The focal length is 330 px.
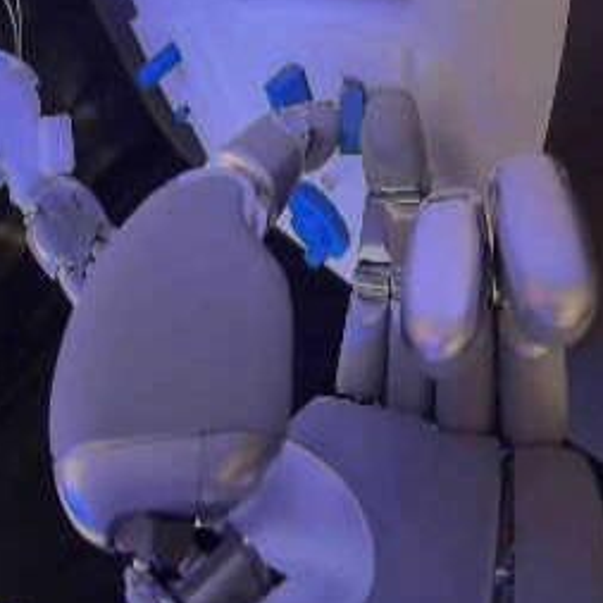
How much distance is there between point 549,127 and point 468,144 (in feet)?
0.111

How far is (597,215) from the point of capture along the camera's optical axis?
0.088 metres

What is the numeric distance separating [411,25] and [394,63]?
1.6cm

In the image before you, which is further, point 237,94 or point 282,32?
point 237,94

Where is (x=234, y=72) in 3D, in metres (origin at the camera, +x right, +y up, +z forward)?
(-0.048, 0.121, 0.190)

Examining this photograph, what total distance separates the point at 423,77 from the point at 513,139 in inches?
1.55

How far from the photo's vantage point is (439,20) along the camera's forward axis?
0.082 meters

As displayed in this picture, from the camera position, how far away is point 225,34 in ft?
0.548

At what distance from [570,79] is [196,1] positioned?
8.27 inches

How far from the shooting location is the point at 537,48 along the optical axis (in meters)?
0.067

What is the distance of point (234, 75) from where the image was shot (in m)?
0.193

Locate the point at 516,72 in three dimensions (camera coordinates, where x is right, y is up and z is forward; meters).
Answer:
(0.070, 0.056, 0.077)

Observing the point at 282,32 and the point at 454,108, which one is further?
the point at 282,32

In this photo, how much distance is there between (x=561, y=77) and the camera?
0.222 ft

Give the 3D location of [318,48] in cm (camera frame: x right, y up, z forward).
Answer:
(0.6, 9.1, 12.5)

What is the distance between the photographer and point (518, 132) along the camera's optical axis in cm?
9.0

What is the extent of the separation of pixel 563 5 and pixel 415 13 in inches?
1.96

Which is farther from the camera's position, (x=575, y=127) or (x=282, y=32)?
(x=282, y=32)

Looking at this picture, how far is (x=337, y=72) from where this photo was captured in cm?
12.7

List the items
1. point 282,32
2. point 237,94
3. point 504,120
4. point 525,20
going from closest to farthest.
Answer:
point 525,20 < point 504,120 < point 282,32 < point 237,94

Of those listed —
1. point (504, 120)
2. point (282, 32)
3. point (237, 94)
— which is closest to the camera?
point (504, 120)

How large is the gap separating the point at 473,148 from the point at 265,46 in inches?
4.60

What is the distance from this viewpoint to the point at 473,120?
10.0cm
